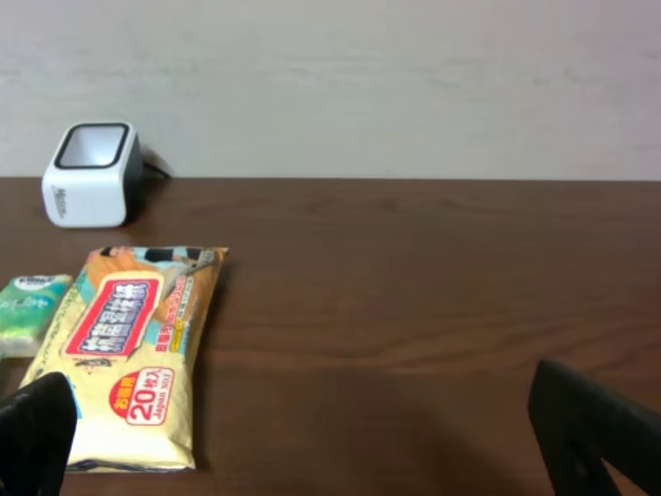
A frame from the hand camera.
distance from camera to the spot at 419,303: 0.386 m
closest to lens, the spot at 577,35 or the spot at 201,245: the spot at 201,245
the spot at 240,265 compared to the spot at 216,61, nearer: the spot at 240,265
